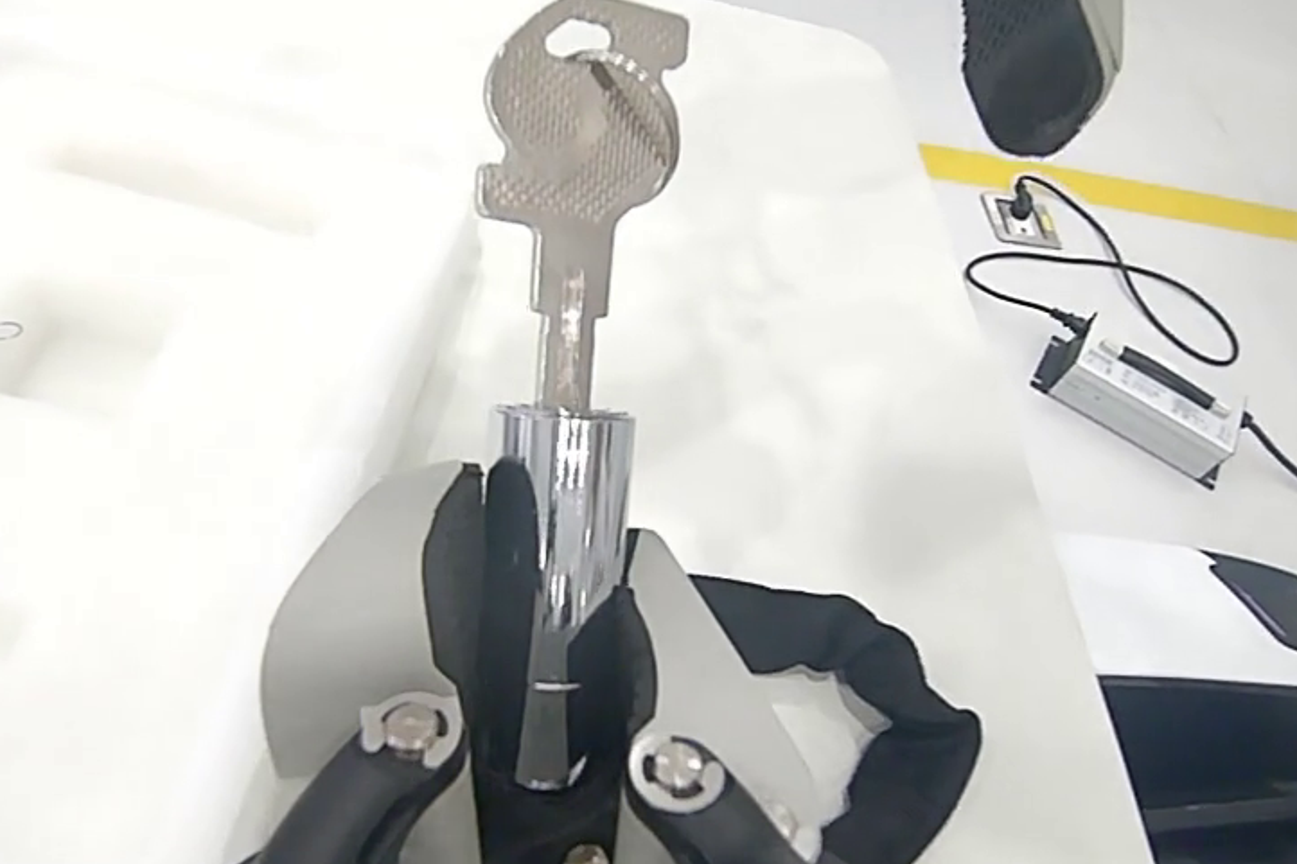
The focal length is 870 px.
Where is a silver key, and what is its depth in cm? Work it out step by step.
Location: (588, 123)
Edges: (477, 191), (634, 206)
Size in pixels = sqrt((634 - 477)**2 + (206 - 191)**2) = 158 px
Real size ~ 2.0 cm
Depth = focal length * real size / size in pixels = 870 * 2.0 / 158 = 11.0 cm
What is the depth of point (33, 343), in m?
0.263
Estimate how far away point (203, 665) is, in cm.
21.2
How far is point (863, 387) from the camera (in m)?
0.363
